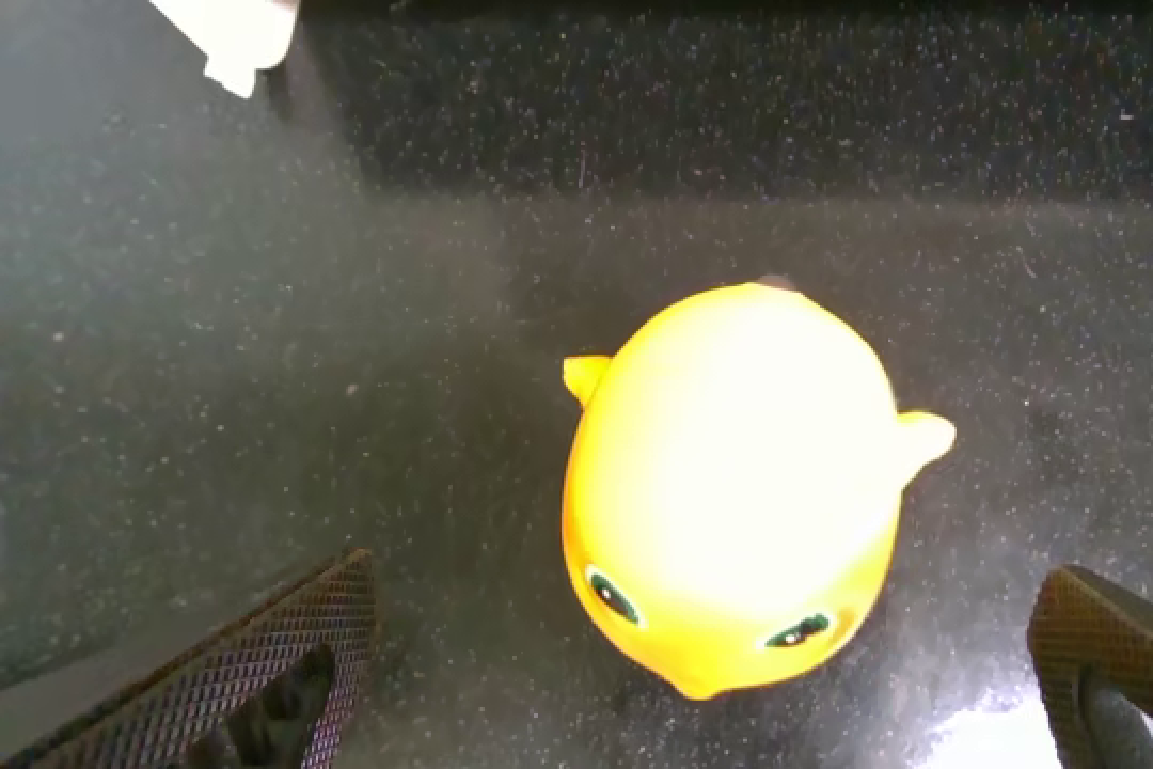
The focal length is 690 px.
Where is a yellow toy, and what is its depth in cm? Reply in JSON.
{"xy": [735, 513], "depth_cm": 9.9}
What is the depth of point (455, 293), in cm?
26.6
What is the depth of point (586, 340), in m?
0.26
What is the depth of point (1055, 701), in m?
0.09
